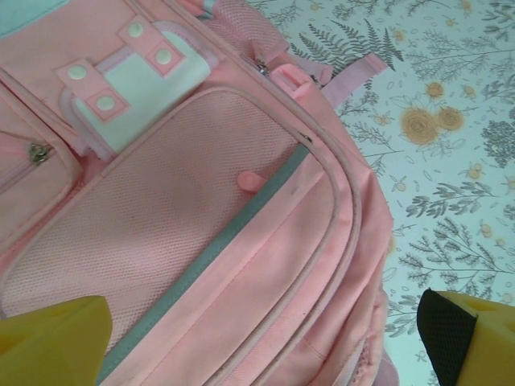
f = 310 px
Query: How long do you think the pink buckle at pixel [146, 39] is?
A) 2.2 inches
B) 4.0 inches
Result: A)
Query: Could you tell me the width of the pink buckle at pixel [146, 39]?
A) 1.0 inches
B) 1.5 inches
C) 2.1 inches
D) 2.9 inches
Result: A)
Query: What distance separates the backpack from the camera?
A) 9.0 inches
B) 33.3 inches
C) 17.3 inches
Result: A)
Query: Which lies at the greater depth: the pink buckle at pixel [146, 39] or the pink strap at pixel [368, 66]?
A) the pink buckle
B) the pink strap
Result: B)
